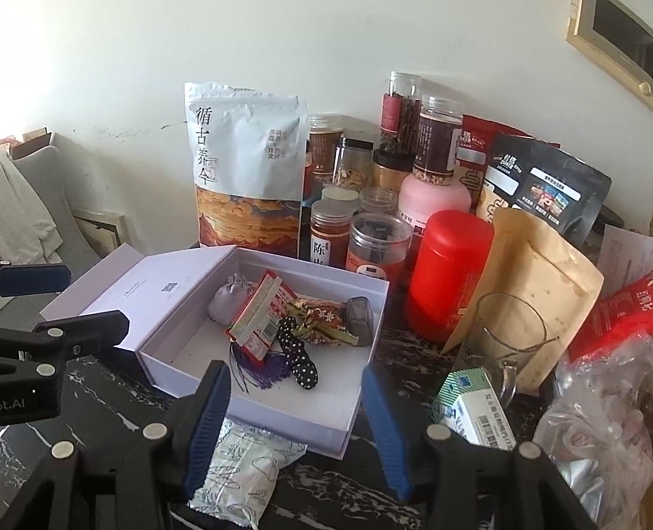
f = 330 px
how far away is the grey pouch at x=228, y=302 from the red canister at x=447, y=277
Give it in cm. 26.4 cm
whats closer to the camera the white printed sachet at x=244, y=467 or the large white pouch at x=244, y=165 The white printed sachet
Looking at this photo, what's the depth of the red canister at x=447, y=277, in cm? 36.2 cm
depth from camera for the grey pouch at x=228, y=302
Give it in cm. 38.3 cm
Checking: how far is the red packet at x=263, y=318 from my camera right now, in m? 0.390 m
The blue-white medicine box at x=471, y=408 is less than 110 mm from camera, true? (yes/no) No
